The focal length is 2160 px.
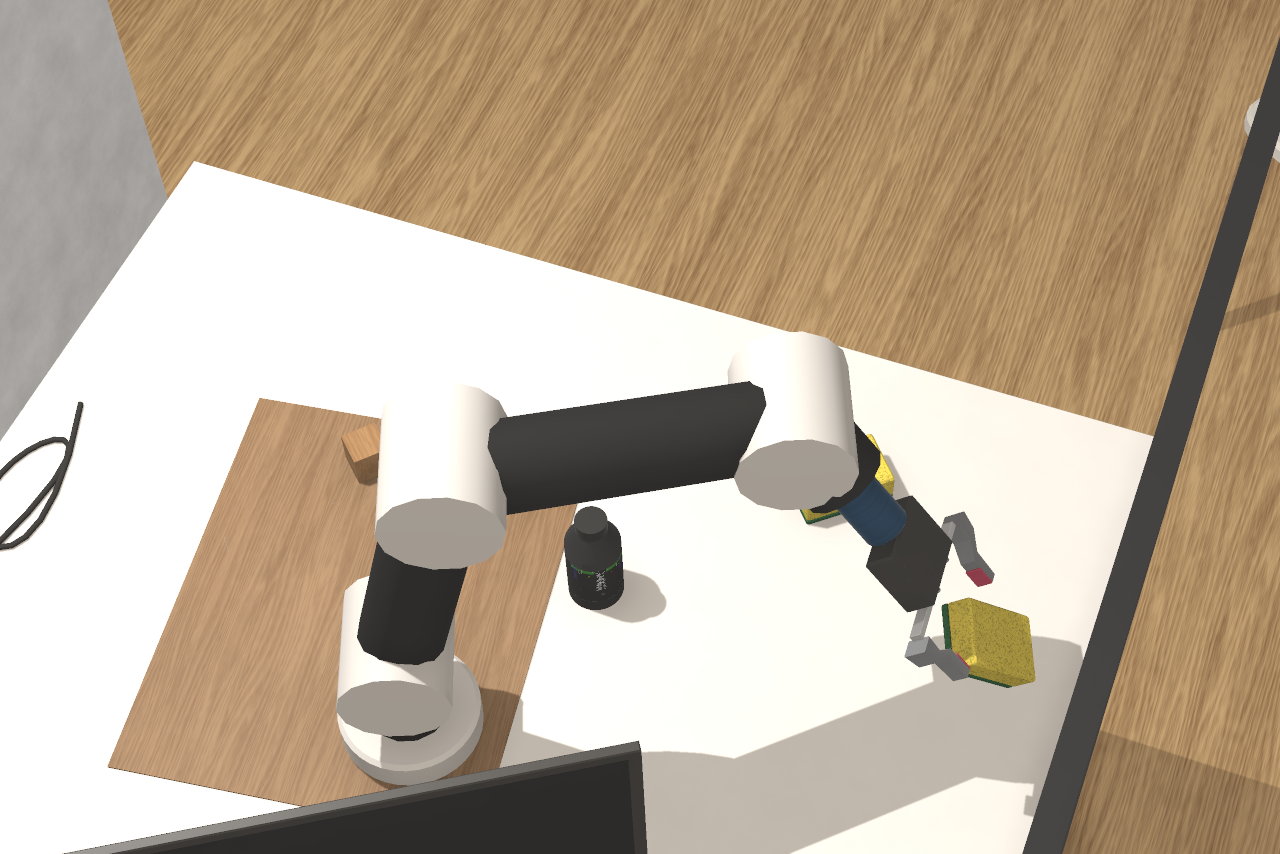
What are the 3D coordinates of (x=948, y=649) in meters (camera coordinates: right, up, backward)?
(0.254, -0.184, -1.785)

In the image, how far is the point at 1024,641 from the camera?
73.28 inches

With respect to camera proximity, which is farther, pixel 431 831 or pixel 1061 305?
pixel 1061 305

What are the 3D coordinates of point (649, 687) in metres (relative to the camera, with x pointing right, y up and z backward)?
(0.009, -0.237, -1.967)

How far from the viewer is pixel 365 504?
2.092 m

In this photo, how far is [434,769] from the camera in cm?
189.6

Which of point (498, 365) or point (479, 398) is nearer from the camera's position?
point (479, 398)

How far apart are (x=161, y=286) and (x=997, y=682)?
3.202 feet

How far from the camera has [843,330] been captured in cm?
331.4

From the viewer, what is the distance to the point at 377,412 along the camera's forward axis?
216.0 centimetres

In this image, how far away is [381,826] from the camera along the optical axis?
140.5cm

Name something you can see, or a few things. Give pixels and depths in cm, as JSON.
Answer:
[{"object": "sponge", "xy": [990, 641], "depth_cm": 182.2}]

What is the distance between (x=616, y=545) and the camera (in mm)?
1960

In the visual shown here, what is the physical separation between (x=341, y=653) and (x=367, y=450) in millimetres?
309

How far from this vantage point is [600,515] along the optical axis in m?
1.944

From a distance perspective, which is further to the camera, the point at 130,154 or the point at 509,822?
the point at 130,154

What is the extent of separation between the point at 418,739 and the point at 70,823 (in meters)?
0.315

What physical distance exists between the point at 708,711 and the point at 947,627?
0.820 ft
